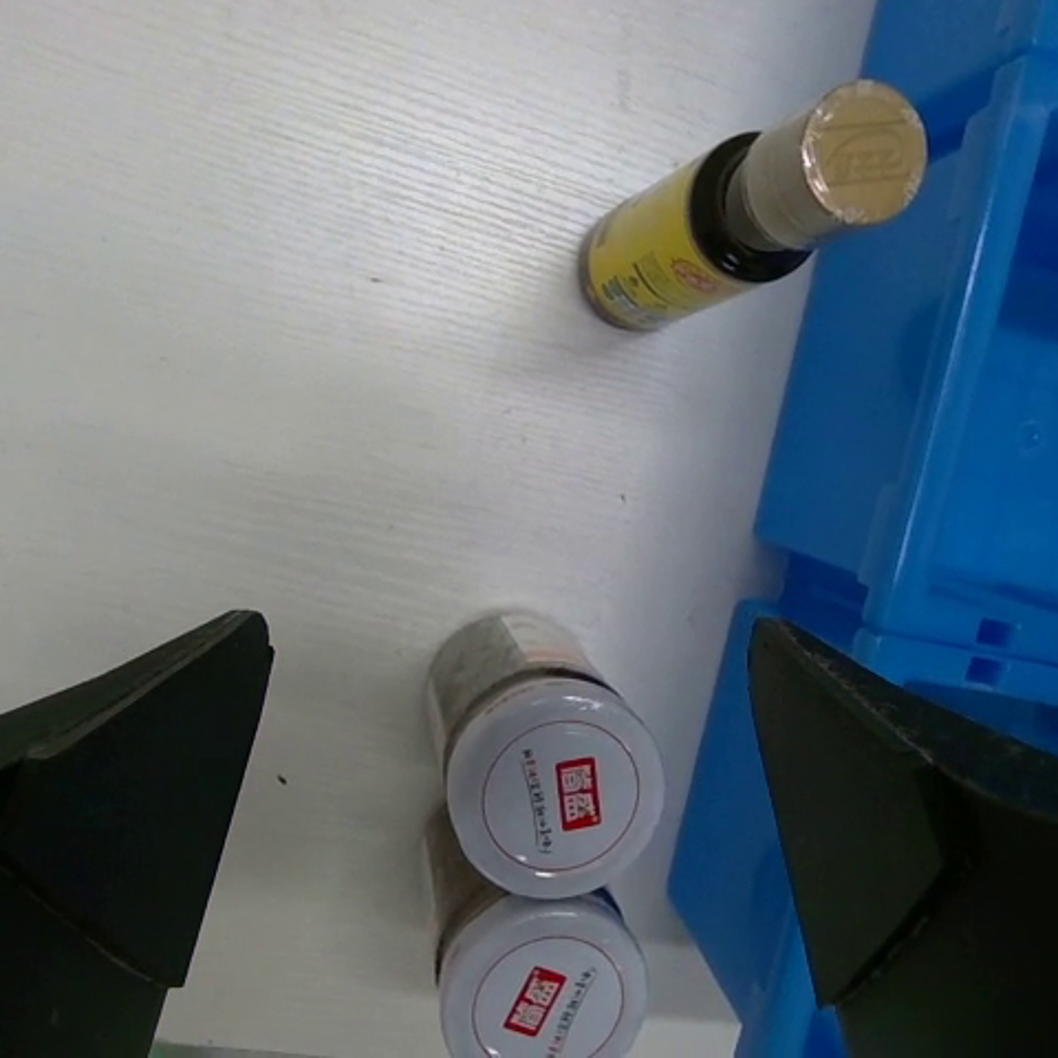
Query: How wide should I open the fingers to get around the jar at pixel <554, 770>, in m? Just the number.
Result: 0.057
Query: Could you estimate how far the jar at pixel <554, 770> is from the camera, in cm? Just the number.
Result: 23.5
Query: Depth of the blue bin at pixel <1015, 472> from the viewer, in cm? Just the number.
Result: 35.4
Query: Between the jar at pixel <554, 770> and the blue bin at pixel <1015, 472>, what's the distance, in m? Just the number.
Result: 0.243
